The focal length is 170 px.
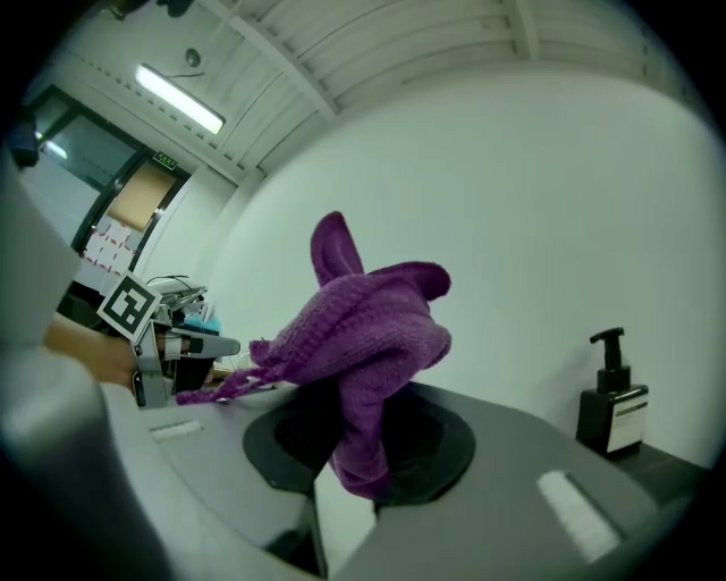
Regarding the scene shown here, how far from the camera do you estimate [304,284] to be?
0.45 m

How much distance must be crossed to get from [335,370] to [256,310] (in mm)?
632

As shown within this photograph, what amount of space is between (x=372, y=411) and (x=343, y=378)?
0.02 metres

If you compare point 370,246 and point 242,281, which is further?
point 242,281

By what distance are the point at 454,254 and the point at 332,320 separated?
24.6 centimetres

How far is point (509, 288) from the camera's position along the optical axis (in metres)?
0.19

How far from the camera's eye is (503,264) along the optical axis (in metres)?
0.20

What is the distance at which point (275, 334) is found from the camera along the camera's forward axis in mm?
456

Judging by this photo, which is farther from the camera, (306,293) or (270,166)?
(270,166)

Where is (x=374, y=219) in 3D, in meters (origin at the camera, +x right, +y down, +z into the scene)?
(0.025, -0.162, 0.381)

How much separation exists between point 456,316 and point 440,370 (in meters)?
0.08

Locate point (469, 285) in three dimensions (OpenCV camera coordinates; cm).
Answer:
(15.0, -0.6, 22.3)

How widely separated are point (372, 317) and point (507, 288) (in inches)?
8.78

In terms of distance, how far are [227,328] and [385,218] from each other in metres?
0.88

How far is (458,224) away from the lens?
26.1 cm

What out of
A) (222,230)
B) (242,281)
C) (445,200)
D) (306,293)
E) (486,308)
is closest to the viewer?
(486,308)

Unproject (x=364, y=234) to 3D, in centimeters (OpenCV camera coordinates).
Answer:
(0.1, -12.6, 38.2)

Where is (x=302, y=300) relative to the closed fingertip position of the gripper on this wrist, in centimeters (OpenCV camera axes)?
(-15.5, -2.5, 32.7)

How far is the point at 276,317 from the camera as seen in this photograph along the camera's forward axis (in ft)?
1.58

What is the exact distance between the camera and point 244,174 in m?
1.93

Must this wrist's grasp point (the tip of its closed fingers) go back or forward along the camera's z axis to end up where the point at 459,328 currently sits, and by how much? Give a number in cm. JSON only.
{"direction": "forward", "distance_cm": 10.6}

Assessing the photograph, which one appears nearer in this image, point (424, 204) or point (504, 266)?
point (504, 266)

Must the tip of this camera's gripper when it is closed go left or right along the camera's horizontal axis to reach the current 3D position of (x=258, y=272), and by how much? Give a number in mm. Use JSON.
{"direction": "left", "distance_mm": 461}

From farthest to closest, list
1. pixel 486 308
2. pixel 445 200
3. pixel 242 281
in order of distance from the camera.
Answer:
pixel 242 281 > pixel 445 200 > pixel 486 308

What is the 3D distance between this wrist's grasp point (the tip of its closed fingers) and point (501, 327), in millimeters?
198

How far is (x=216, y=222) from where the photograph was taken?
1608mm

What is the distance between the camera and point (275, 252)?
0.65 meters
